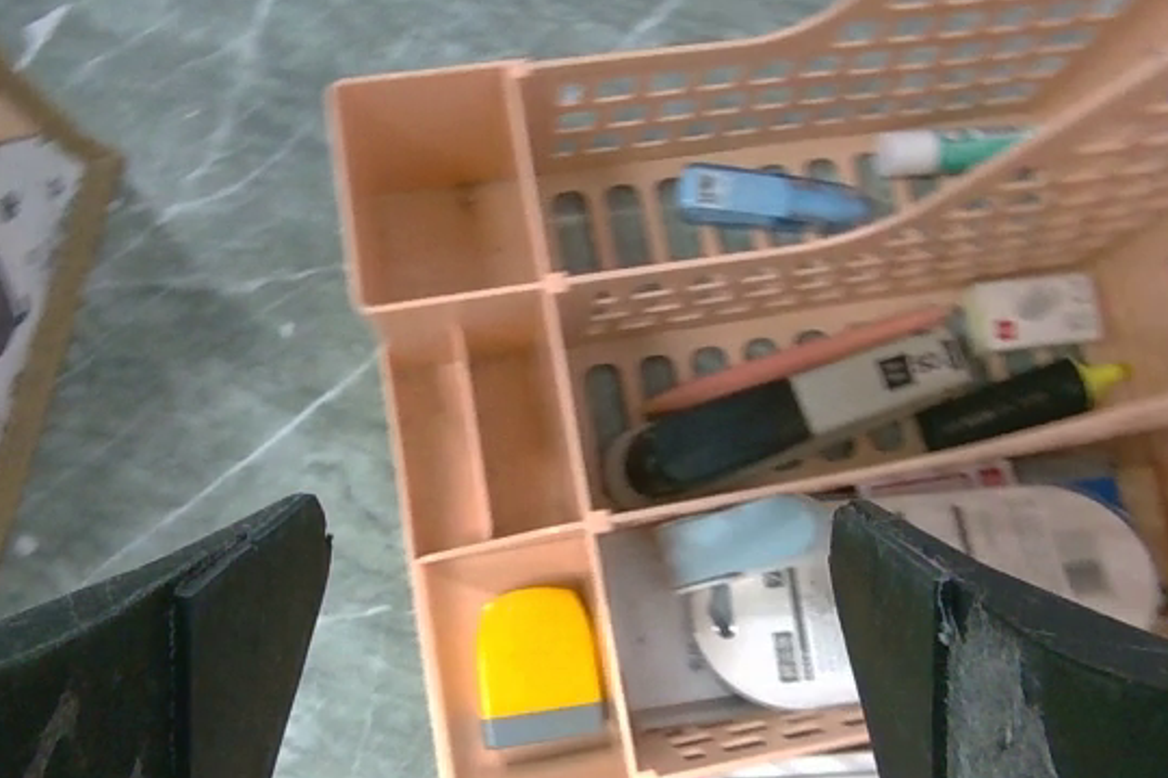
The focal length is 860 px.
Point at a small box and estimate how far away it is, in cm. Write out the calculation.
Position in the image: (1043, 308)
Opposite edges: (968, 319), (1097, 305)
Apparent size = √((1097 - 968)² + (319 - 305)²) = 130 px
True size ≈ 5.8 cm
Depth = focal length · true size / apparent size = 860 · 5.8 / 130 = 38.4 cm
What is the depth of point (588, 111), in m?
0.333
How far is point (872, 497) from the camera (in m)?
0.341
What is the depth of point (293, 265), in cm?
36.6
